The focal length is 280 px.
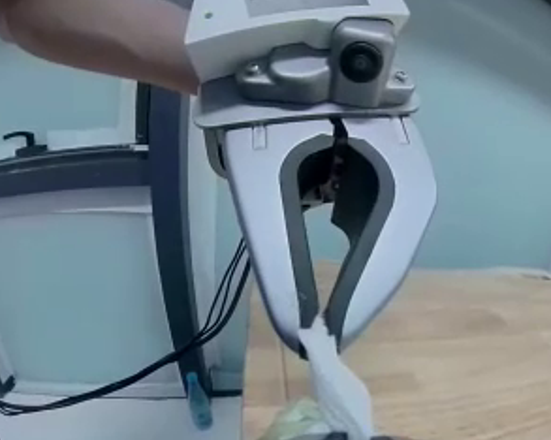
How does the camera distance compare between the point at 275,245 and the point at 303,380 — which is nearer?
the point at 275,245

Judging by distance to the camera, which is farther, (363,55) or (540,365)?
(540,365)

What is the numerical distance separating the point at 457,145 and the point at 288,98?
97.9 centimetres

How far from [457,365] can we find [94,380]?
4.361ft

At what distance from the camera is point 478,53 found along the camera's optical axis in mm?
791

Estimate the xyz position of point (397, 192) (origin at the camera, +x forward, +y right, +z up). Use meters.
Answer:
(0.111, 0.049, 0.013)

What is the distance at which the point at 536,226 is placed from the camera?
94.5cm

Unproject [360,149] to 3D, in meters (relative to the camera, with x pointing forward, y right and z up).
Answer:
(0.123, 0.036, 0.032)

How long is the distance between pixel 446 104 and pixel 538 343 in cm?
82.3

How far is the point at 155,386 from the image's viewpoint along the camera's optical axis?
3.312ft

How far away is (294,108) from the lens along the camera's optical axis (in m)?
0.13

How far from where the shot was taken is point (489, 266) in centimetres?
98.1

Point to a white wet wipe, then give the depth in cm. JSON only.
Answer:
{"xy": [345, 397], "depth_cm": 9.0}

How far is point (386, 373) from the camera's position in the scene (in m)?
0.24

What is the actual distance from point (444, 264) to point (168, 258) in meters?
0.97

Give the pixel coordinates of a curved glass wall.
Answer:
[68, 258]

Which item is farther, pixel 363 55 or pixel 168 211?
pixel 168 211

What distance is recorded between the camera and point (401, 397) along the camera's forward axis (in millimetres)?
202

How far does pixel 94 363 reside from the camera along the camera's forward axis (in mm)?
997
